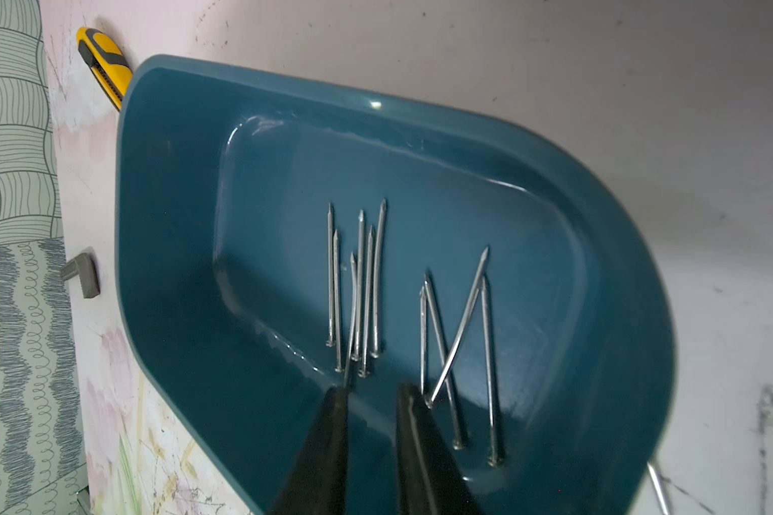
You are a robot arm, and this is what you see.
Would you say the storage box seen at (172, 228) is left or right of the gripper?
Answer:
left
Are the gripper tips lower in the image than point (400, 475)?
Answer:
no
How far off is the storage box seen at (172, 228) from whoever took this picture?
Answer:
around 219 mm
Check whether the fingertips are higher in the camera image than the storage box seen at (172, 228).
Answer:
no
